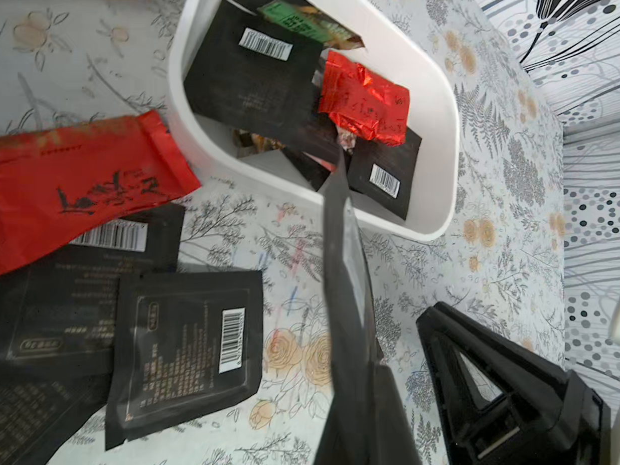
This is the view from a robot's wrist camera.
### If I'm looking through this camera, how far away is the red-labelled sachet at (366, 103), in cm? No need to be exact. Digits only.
28

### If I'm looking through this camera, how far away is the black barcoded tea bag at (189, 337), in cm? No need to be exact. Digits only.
20

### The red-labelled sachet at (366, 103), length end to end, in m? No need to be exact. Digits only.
0.08

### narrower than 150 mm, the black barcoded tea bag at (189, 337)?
yes

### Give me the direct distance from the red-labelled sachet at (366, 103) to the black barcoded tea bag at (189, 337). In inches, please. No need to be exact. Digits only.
8

